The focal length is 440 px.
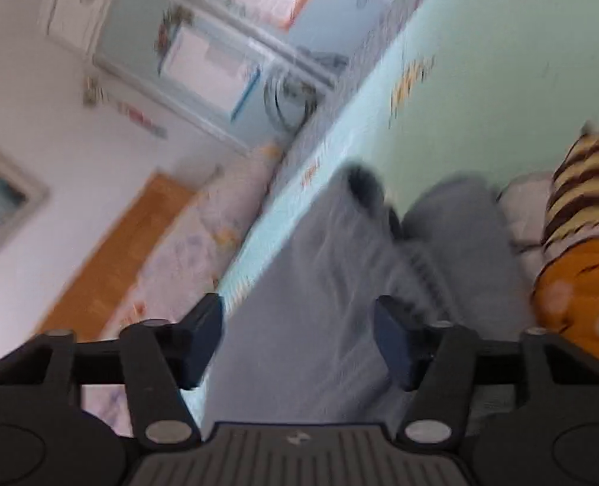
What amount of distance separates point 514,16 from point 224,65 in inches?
100.16

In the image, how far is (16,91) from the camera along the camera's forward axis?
2191mm

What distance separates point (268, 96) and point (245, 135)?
0.343 metres

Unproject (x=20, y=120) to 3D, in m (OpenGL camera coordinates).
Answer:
(-1.601, 0.667, -2.103)

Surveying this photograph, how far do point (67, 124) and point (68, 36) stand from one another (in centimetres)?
94.0

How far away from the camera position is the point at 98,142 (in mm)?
2347

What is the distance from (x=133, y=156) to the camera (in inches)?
95.67

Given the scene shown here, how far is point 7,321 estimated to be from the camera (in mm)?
1514

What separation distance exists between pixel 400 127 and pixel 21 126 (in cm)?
232.9

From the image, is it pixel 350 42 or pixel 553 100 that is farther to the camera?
pixel 350 42

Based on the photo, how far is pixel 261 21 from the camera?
243.3 centimetres

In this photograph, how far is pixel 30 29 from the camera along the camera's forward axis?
255.2cm

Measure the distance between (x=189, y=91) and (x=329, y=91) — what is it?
953mm

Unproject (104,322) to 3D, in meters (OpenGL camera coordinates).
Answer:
(-0.768, -0.329, -1.618)

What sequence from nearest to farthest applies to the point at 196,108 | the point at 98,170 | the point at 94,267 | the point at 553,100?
the point at 553,100
the point at 94,267
the point at 98,170
the point at 196,108

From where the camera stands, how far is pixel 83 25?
258.7 cm

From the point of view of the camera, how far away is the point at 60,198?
199.2cm

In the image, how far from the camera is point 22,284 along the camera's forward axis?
1639 mm

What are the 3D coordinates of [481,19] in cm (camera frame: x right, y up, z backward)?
(23.0, 27.5, -46.8)

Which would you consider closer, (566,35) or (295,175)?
(566,35)

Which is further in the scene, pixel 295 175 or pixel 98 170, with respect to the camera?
pixel 98 170

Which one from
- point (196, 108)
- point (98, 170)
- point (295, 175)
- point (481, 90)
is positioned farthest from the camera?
point (196, 108)

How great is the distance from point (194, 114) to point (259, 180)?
57.49 inches
